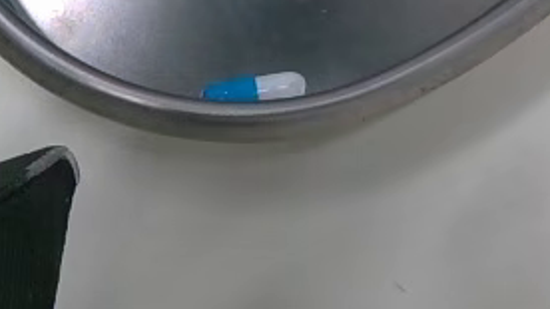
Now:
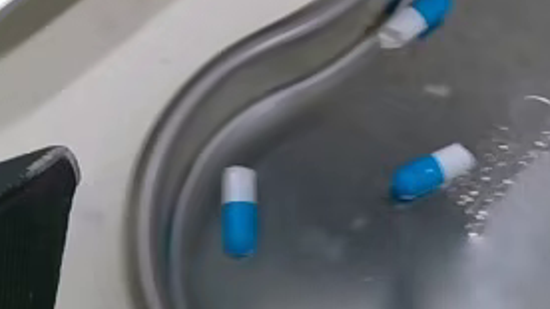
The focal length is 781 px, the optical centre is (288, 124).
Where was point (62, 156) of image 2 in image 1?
on the gripper
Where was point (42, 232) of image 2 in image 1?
on the gripper
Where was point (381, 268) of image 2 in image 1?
out of view
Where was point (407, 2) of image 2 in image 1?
out of view
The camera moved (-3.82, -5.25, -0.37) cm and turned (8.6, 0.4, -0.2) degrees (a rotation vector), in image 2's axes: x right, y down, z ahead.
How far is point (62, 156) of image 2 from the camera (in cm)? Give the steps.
In image 1: it moves with the camera, so can't triangulate
Depth by eye ≈ 9.9 cm
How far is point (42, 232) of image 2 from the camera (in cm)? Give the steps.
In image 1: it moves with the camera, so can't triangulate
Depth by eye ≈ 8.9 cm
